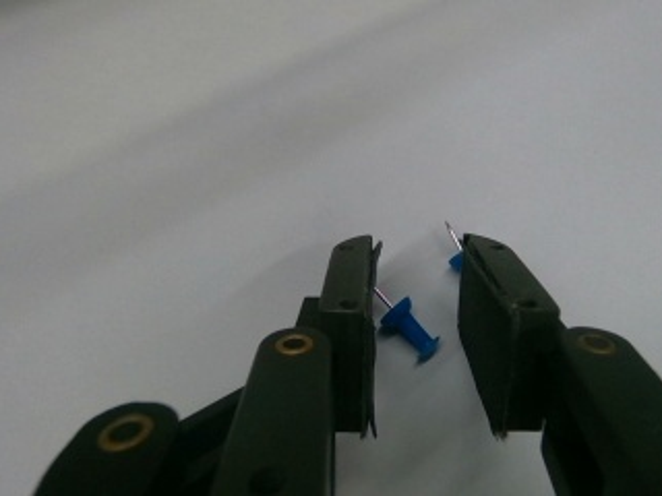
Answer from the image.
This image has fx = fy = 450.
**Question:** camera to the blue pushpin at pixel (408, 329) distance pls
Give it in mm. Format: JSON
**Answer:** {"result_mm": 106}

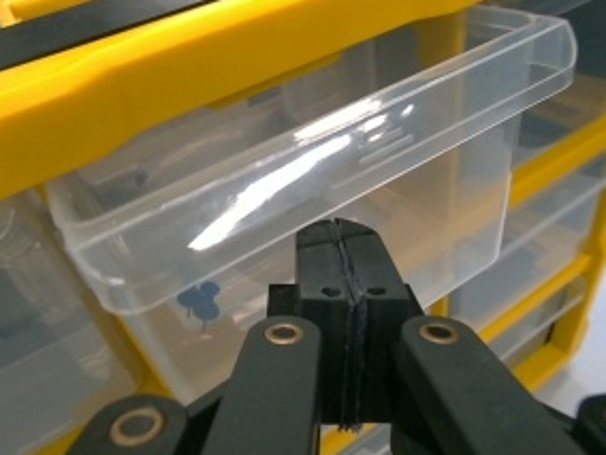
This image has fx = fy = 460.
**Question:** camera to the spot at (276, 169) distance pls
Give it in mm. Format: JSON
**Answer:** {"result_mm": 93}

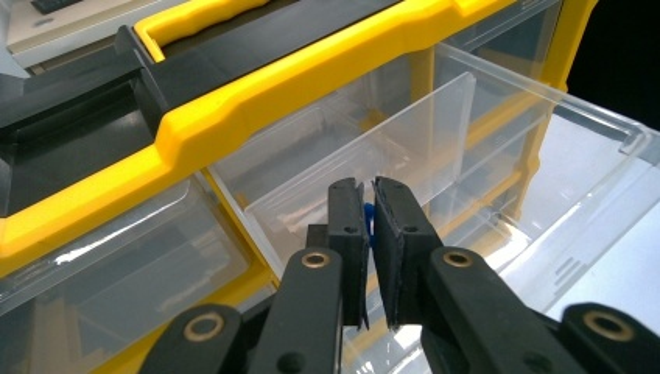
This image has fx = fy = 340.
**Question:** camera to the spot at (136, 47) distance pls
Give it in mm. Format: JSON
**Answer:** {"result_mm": 176}

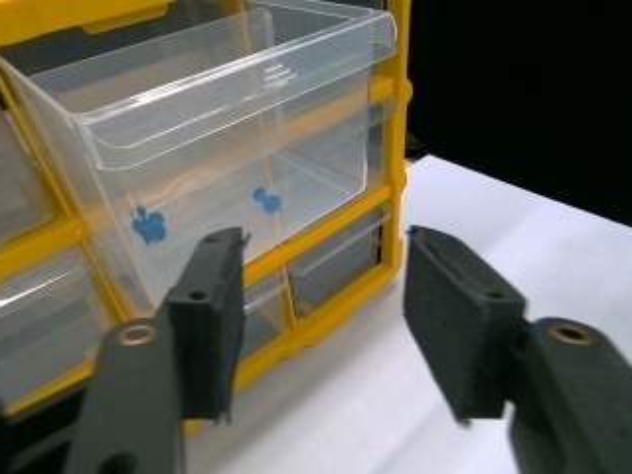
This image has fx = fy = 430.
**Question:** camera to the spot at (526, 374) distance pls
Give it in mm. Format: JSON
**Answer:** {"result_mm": 71}

